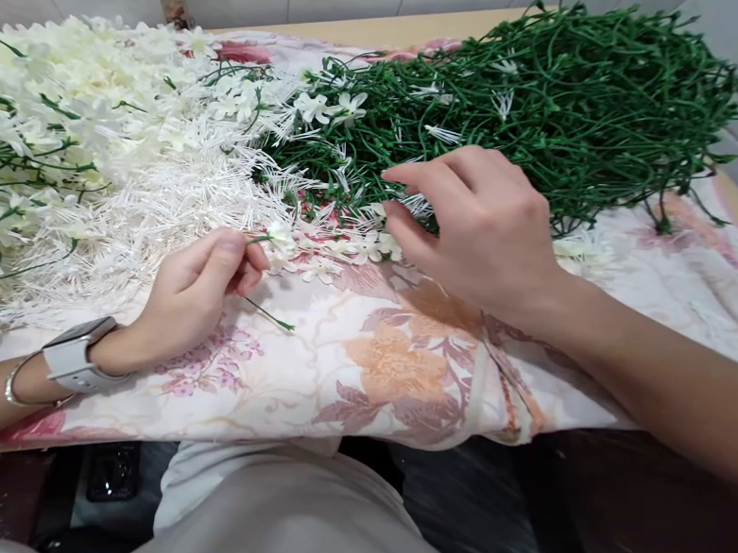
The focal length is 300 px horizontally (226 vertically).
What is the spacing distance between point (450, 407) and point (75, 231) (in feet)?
0.972

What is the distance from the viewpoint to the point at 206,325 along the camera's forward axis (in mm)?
145

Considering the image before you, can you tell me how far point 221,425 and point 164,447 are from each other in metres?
0.448

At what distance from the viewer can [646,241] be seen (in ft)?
1.123

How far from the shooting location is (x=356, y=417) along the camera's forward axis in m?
0.208

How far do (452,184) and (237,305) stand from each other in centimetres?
16.7

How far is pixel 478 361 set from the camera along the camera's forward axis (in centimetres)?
24.8

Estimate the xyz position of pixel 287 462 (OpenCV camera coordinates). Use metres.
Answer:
(-0.096, 0.293, 0.350)

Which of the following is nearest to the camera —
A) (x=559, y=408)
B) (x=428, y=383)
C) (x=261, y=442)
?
(x=428, y=383)

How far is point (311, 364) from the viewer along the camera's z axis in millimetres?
210

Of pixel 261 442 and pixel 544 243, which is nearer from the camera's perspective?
pixel 544 243

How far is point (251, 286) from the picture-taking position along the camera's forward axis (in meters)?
0.170

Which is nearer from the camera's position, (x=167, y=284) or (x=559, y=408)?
(x=167, y=284)

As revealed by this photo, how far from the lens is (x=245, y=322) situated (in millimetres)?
206

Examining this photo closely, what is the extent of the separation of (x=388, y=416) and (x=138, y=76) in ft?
1.371

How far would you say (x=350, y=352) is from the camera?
0.223 metres

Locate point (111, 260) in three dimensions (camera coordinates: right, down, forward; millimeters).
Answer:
(-185, -15, 169)

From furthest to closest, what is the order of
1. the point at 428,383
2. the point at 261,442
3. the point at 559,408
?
the point at 261,442 → the point at 559,408 → the point at 428,383

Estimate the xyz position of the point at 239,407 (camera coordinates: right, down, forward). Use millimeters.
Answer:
(-84, 117, 184)

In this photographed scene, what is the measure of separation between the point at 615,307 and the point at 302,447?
349 millimetres

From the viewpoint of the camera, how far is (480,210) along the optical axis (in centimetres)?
17.0

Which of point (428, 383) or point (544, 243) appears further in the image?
point (428, 383)

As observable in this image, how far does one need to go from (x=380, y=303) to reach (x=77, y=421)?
241 millimetres
